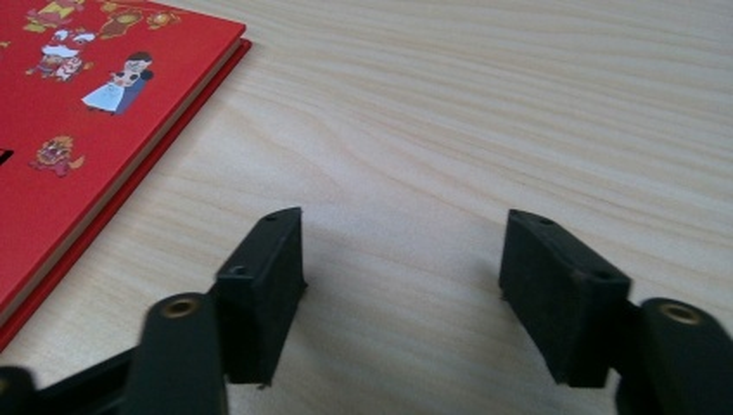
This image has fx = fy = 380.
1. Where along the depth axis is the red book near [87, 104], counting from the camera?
approx. 12.8 cm
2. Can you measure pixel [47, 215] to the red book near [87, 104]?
approx. 4.4 cm
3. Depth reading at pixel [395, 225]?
approx. 11.7 cm
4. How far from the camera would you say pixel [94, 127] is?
approx. 12.3 cm
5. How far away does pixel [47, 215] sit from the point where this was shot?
approx. 10.7 cm
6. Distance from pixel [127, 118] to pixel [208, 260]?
approx. 5.8 cm
